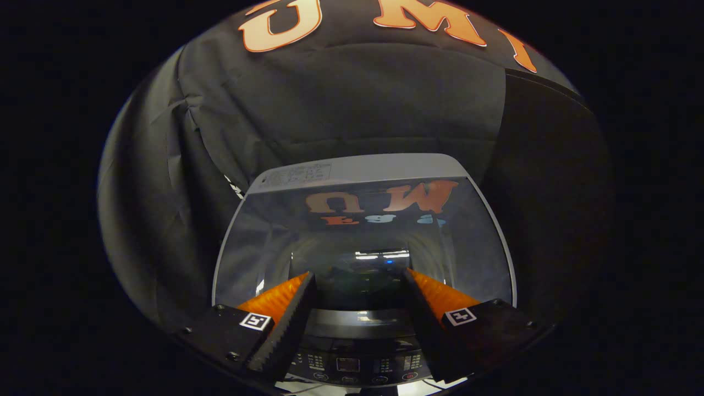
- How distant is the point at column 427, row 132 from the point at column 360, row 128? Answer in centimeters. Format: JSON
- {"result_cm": 20.7}
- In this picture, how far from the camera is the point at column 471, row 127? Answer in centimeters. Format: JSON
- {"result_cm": 44.0}
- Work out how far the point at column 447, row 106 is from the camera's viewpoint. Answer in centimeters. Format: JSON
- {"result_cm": 40.7}
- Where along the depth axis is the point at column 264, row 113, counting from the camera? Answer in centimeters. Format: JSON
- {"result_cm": 45.5}
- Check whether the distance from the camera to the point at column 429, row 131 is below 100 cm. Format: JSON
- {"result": true}
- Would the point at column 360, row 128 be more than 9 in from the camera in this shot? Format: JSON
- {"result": true}
